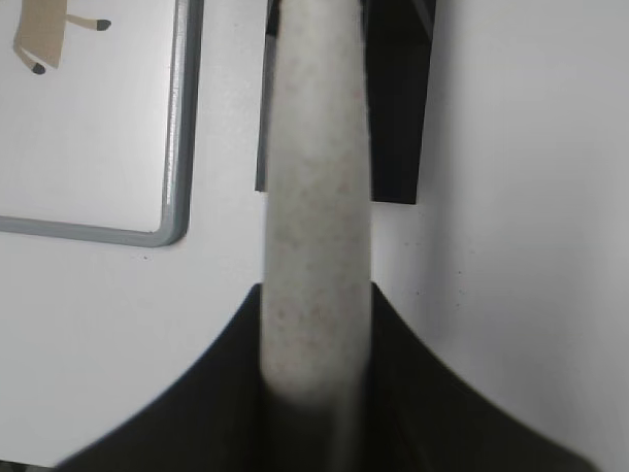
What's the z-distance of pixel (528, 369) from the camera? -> The depth of pixel (528, 369) is 9.8 in.
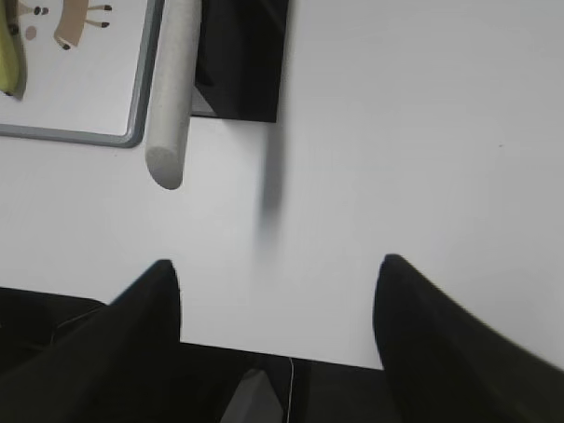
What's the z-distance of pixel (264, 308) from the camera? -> The depth of pixel (264, 308) is 14.2 in.
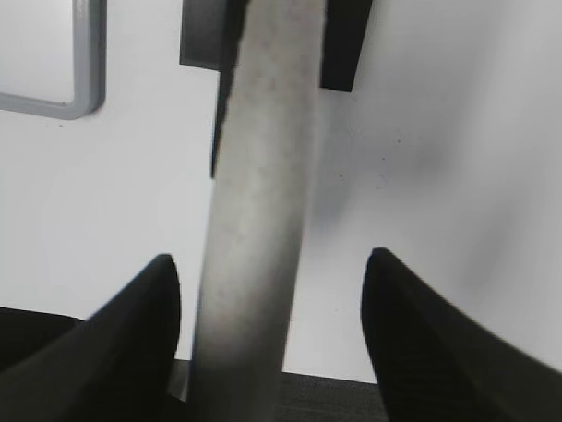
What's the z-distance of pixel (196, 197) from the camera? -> The depth of pixel (196, 197) is 9.1 in.
